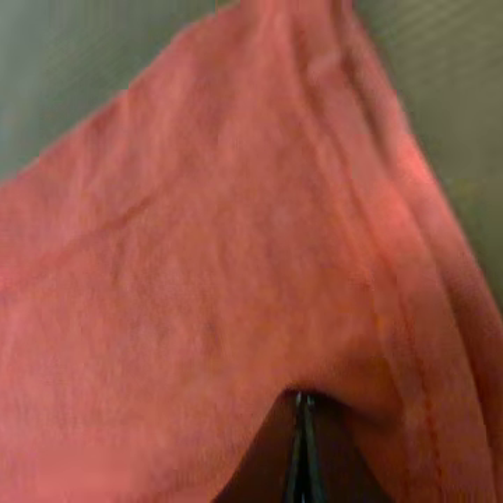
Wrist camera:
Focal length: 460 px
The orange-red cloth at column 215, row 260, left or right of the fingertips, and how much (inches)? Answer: Roughly 0.9 in left for the orange-red cloth at column 215, row 260.
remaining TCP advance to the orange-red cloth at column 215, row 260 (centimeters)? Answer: The orange-red cloth at column 215, row 260: 2.9 cm.
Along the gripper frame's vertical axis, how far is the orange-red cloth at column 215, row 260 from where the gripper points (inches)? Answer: The gripper's vertical error to the orange-red cloth at column 215, row 260, expressed in its own frame, is 0.9 in up.
